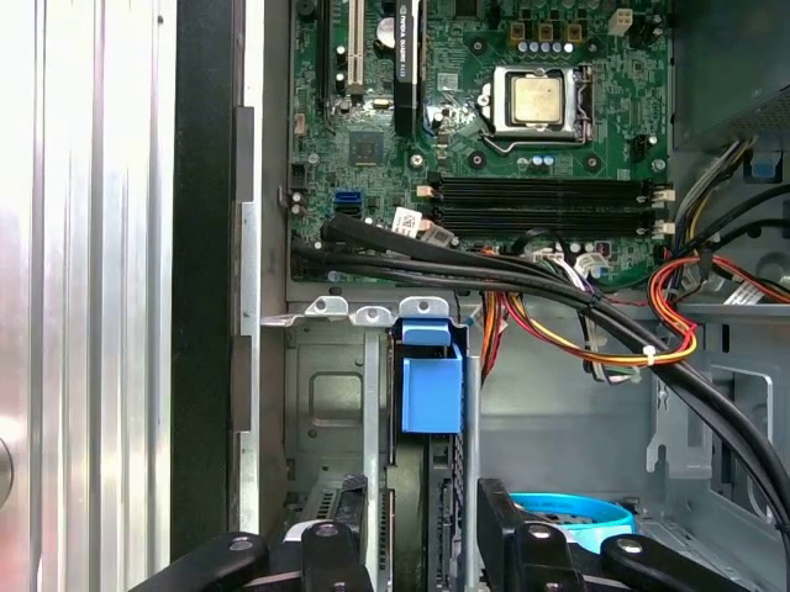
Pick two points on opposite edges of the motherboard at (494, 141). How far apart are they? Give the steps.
Real size ~ 24.8 cm
Edges: (290, 141), (668, 141)
Size in the image = 668 - 290 = 378 px
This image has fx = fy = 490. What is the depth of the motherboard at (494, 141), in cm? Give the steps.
Depth = focal length * real size / size in the image = 490 * 24.8 / 378 = 32.1 cm
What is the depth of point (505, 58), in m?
0.318
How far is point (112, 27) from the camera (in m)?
0.332
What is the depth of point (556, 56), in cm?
31.7
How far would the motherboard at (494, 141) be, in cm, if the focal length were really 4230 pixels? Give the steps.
Depth = focal length * real size / size in the image = 4230 * 24.8 / 378 = 277.5 cm
